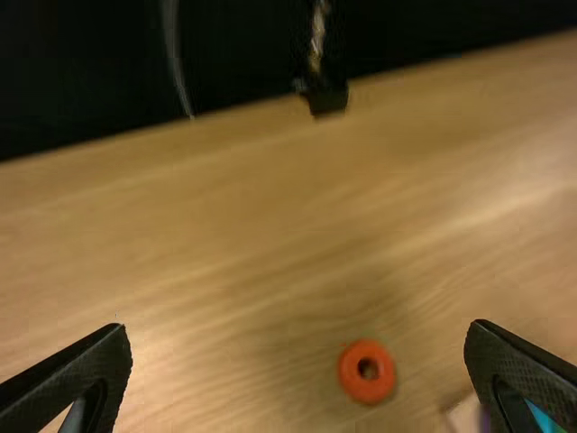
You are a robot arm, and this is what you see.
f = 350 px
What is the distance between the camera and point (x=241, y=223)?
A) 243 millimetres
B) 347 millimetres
B
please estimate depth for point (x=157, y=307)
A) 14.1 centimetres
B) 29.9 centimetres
B
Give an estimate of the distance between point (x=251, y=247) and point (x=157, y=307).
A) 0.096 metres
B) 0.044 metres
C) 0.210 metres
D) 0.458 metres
A
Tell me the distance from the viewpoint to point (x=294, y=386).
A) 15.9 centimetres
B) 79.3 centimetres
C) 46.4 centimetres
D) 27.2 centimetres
D
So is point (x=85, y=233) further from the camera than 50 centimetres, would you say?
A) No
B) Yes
A
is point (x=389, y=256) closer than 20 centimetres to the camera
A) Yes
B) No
B
